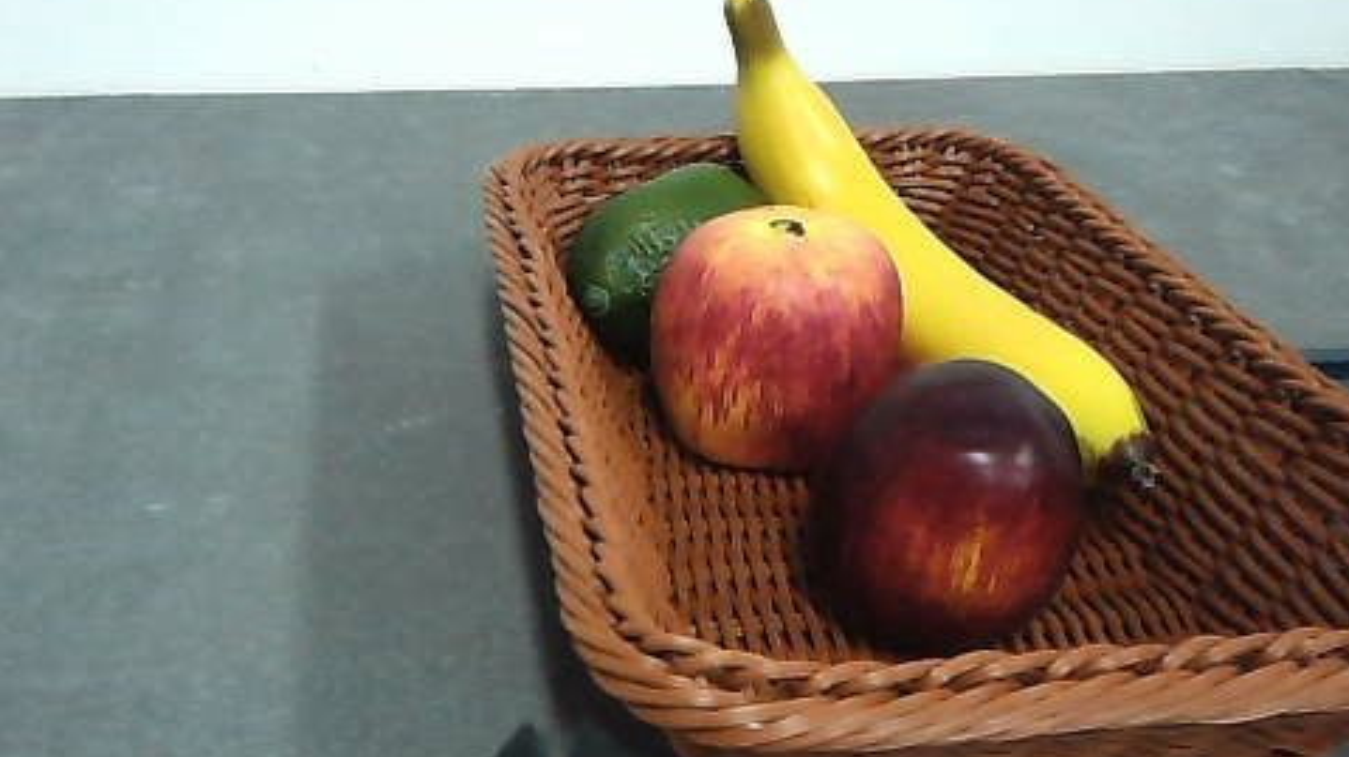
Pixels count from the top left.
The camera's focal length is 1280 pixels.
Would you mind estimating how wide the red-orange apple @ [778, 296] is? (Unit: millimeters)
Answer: 67
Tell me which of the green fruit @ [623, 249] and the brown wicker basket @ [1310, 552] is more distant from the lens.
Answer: green fruit
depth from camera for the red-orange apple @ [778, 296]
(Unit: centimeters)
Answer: 33.2
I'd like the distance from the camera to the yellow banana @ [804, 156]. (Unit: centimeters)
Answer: 41.3
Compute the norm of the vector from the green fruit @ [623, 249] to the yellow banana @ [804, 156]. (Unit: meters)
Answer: 0.069
